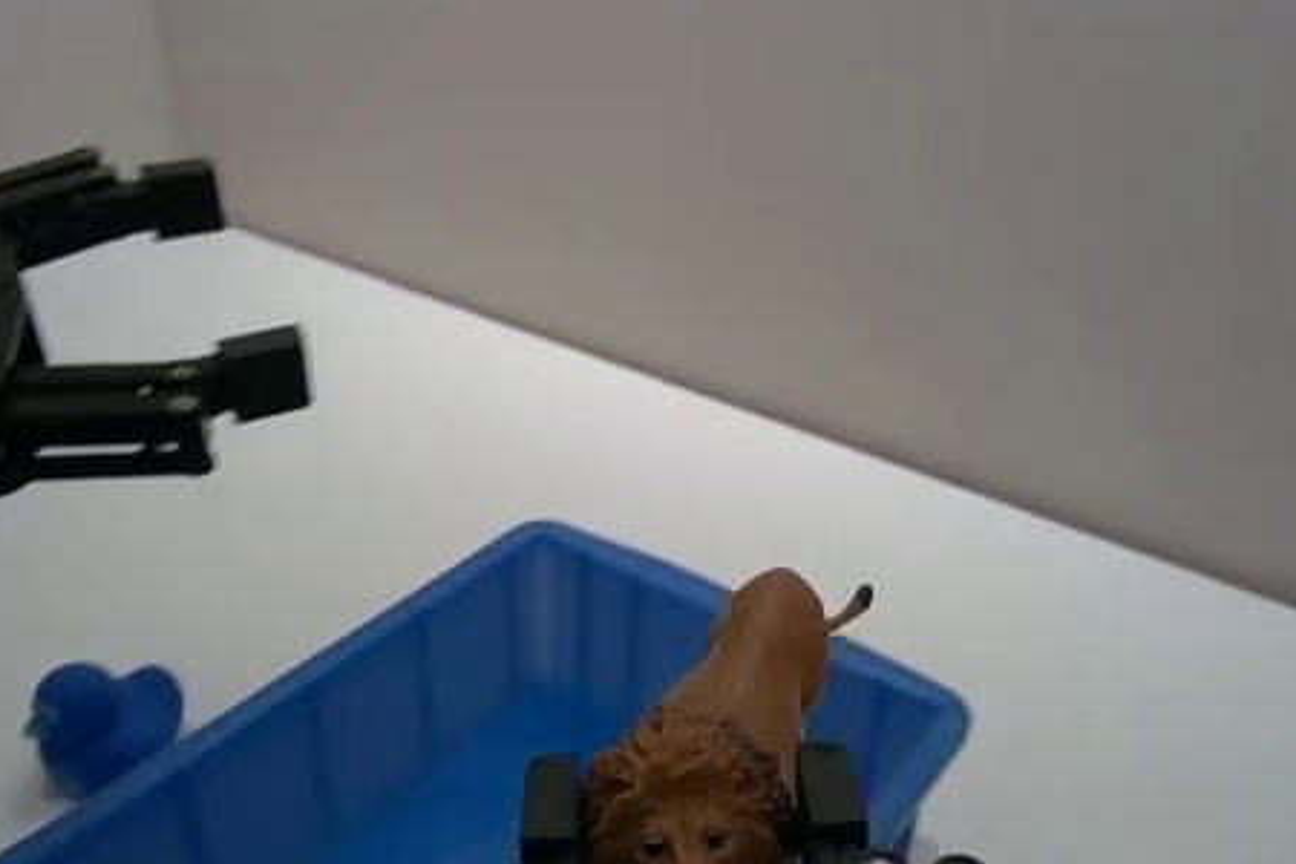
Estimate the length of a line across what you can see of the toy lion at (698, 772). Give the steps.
True span ≈ 2.6 cm
Endpoints: (629, 734), (787, 822)
Span in pixels = √((787 − 629)² + (822 − 734)²) = 181 px
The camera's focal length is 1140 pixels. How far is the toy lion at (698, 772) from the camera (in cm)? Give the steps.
Depth = focal length × true span / span in pixels = 1140 × 2.6 / 181 = 16.4 cm
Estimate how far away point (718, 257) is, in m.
0.641
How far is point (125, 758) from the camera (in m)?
0.390
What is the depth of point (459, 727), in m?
0.411
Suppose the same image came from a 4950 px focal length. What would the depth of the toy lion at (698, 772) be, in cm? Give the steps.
Depth = focal length × true span / span in pixels = 4950 × 2.6 / 181 = 71.1 cm
